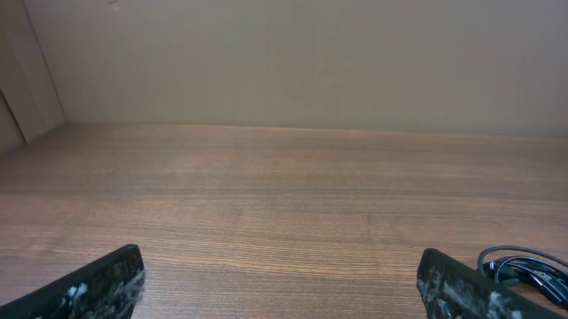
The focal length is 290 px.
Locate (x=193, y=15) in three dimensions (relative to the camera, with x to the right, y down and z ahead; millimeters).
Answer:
(-172, -275, 542)

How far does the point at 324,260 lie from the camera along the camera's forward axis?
31.1 cm

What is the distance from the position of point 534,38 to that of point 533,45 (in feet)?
0.04

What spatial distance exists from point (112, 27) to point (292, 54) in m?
0.36

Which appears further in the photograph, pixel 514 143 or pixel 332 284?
pixel 514 143

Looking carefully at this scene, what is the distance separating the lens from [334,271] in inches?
11.80

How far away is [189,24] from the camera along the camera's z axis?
1.808 ft

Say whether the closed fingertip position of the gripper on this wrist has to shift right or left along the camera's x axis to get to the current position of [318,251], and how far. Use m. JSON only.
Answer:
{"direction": "right", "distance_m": 0.039}

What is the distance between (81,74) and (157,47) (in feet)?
0.62

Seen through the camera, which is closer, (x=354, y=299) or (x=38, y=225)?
(x=354, y=299)

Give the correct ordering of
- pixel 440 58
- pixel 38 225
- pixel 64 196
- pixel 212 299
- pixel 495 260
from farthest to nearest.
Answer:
pixel 440 58
pixel 64 196
pixel 38 225
pixel 495 260
pixel 212 299

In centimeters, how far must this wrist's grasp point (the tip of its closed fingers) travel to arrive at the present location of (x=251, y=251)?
24.0

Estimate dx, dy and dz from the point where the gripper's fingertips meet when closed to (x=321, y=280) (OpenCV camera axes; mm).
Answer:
(38, 88, 194)

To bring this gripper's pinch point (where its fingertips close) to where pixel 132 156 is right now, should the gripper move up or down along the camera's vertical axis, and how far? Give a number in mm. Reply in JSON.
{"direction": "up", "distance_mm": 41}

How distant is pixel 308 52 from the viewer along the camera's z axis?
0.56 meters

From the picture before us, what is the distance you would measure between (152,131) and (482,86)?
0.69m

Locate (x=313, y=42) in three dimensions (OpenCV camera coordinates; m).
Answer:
(0.056, -0.227, 0.552)

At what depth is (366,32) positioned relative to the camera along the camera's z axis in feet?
1.76

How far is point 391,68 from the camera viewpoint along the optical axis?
1.861 ft

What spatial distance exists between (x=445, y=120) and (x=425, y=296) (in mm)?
613

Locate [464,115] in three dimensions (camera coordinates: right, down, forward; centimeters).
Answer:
(38.1, -9.5, 60.4)

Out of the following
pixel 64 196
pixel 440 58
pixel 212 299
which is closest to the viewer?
pixel 212 299

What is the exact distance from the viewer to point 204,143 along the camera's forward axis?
0.56 m

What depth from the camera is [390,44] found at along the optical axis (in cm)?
54.5

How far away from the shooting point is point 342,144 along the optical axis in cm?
55.6

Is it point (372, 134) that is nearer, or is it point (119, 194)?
point (119, 194)

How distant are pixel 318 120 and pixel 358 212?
29.4 centimetres
